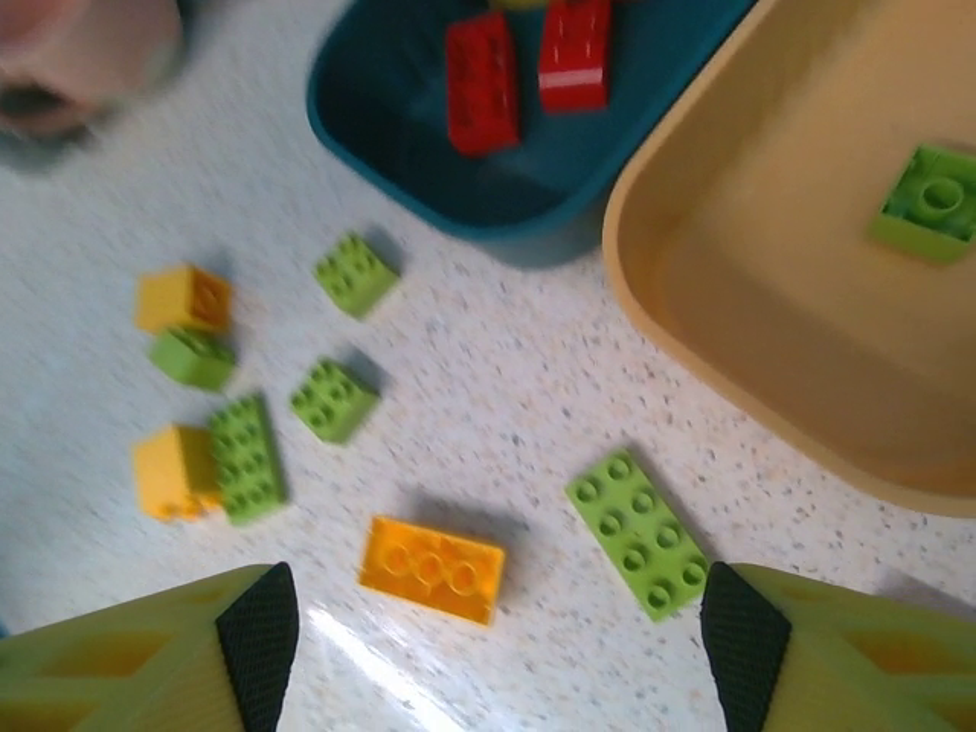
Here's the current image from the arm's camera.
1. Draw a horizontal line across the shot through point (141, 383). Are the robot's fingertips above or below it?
Below
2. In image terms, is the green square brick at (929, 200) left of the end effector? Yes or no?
No
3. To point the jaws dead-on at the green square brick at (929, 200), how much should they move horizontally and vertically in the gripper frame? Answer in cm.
15.9 cm right, 3.3 cm up
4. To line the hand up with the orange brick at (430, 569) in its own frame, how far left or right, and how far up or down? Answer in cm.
2.7 cm left, 11.6 cm down
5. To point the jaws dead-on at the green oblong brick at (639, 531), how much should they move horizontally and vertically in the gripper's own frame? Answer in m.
0.058 m right, 0.091 m down
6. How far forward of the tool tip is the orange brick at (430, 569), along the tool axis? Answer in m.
0.123 m
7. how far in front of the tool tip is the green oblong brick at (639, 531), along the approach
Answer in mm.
118 mm
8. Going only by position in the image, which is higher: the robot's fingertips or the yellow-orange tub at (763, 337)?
The yellow-orange tub at (763, 337)
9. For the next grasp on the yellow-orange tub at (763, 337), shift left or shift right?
Right
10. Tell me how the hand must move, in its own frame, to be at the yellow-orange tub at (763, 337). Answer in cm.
11.0 cm right, 2.3 cm down, 15.8 cm forward
